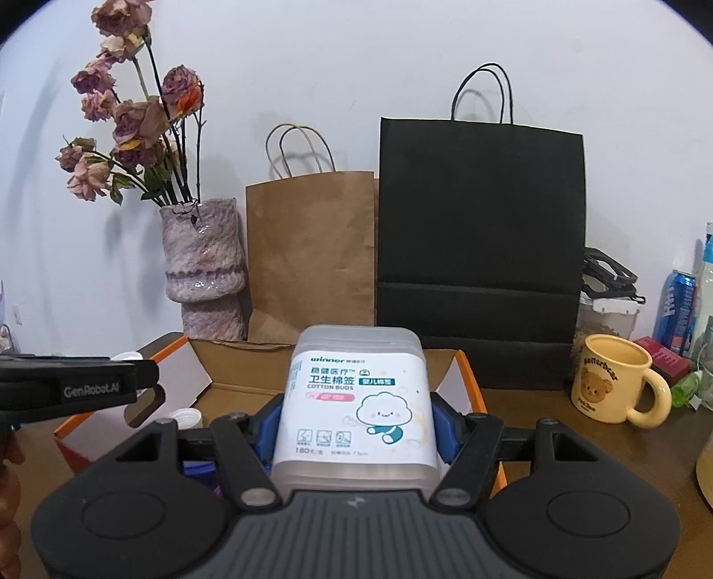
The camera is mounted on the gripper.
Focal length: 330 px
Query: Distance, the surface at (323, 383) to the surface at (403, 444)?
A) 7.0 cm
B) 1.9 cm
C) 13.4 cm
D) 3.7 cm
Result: D
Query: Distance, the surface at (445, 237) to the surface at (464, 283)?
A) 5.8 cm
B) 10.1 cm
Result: A
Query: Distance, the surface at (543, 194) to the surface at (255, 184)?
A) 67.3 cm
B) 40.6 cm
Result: B
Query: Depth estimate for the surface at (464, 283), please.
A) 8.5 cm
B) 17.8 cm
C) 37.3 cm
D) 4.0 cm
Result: C
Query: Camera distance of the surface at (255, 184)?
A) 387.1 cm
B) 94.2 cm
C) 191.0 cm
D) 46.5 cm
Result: D
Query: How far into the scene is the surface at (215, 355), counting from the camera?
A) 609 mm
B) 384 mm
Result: B
